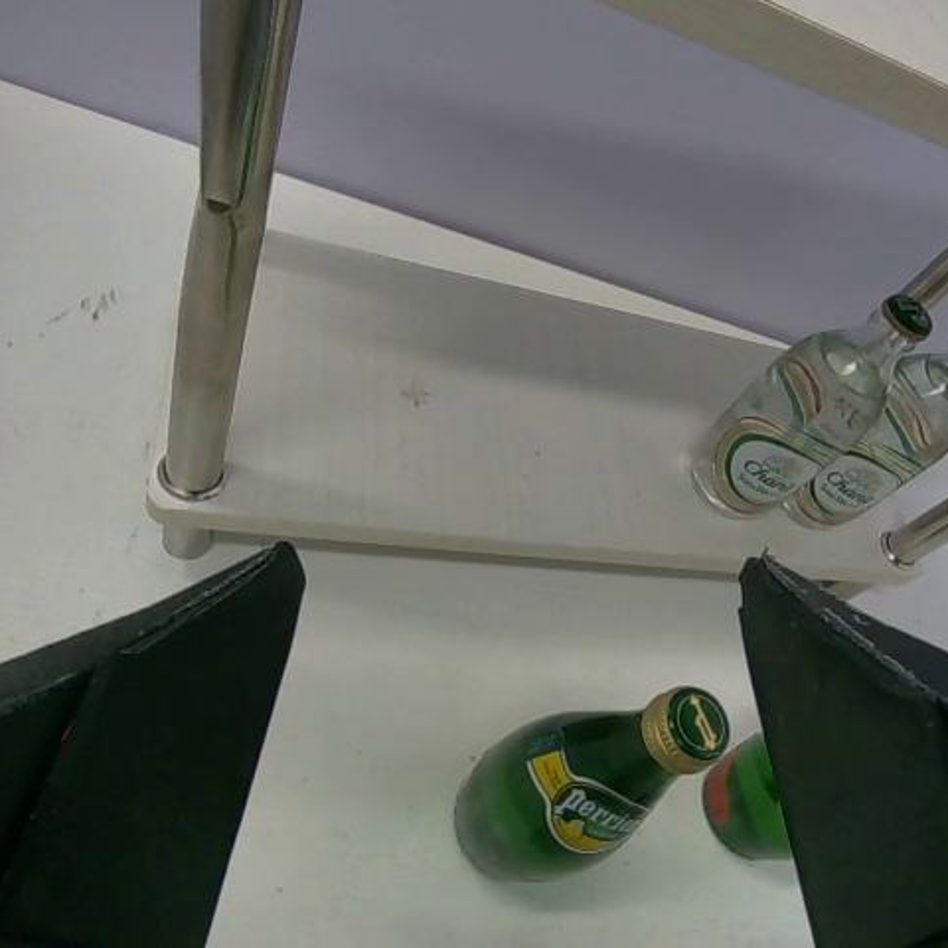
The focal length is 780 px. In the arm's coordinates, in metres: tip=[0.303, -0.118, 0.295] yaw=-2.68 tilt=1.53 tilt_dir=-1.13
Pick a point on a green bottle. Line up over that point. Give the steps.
Green bottle: pixel (561, 790)
Spot straight below the gripper: (276, 845)
Error right in the picture ≈ 0.089 m
Error up in the picture ≈ 0.009 m
Picture right, in the arm's axes = (cos(yaw), sin(yaw)) = (cos(-2.68), sin(-2.68)) = (-0.895, -0.445)
Picture up, in the arm's axes = (-sin(yaw), cos(yaw)) = (0.445, -0.895)
Move = error right × picture right + error up × picture up = 0.089 × (-0.895, -0.445) + 0.009 × (0.445, -0.895) = (-0.076, -0.048) m
New position = tip + move = (0.303, -0.118) + (-0.076, -0.048) = (0.227, -0.166) m
Length of the move = √((-0.076)² + (-0.048)²) = 0.090 m
Already lined up (within 0.02 m)? 0.090 ≥ 0.02, so no
